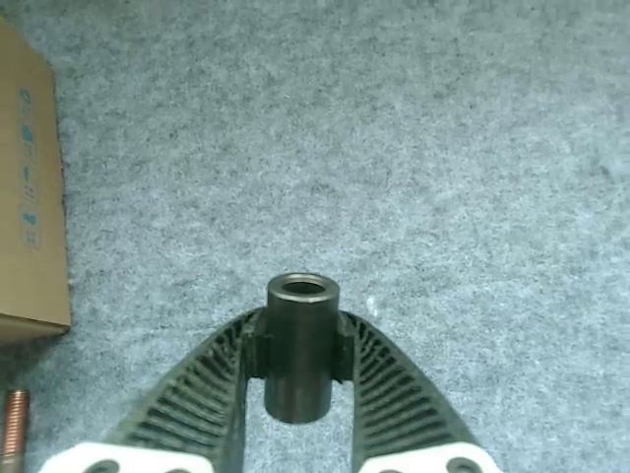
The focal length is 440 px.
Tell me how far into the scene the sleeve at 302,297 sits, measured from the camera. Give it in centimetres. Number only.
11.1
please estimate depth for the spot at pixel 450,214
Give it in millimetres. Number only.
214
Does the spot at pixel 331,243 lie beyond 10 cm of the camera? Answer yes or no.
Yes.
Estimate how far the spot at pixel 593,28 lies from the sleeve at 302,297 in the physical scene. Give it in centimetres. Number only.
23.5
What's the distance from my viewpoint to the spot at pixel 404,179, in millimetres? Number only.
221
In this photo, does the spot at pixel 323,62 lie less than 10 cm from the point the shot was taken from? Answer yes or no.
No.
